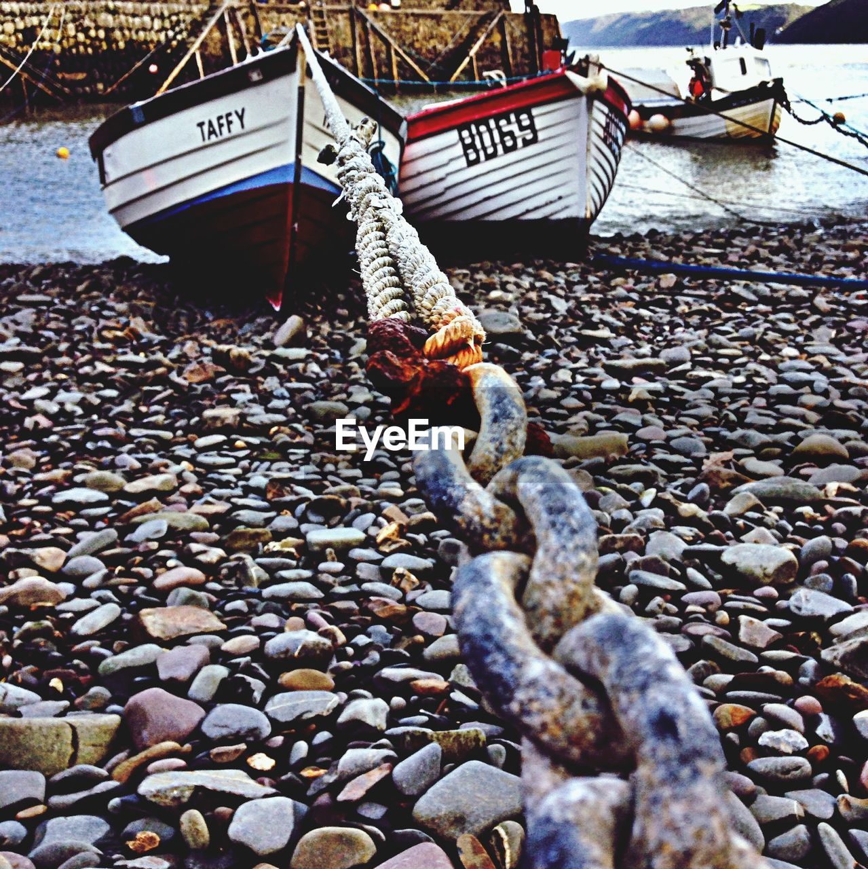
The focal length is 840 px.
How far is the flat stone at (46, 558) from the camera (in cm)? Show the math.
Edge pixels: (30, 557), (66, 557)
Actual span ≈ 13.2 cm
Span in pixels = 66 − 30 = 36 px
Distance from the camera = focal length × actual span / span in pixels = 840 × 13.2 / 36 = 308.0 cm
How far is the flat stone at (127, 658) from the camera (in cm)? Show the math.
Edge pixels: (98, 669), (166, 649)
Actual span ≈ 20.5 cm
Span in pixels = √((166 − 98)² + (669 − 649)²) = 71 px
Distance from the camera = focal length × actual span / span in pixels = 840 × 20.5 / 71 = 242.5 cm
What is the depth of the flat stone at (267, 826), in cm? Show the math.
Edge pixels: (289, 798), (258, 856)
Actual span ≈ 14.3 cm
Span in pixels = √((289 − 258)² + (856 − 798)²) = 66 px
Distance from the camera = focal length × actual span / span in pixels = 840 × 14.3 / 66 = 182.0 cm
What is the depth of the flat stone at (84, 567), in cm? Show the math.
Edge pixels: (64, 574), (98, 559)
Actual span ≈ 13.2 cm
Span in pixels = √((98 − 64)² + (574 − 559)²) = 37 px
Distance from the camera = focal length × actual span / span in pixels = 840 × 13.2 / 37 = 299.7 cm
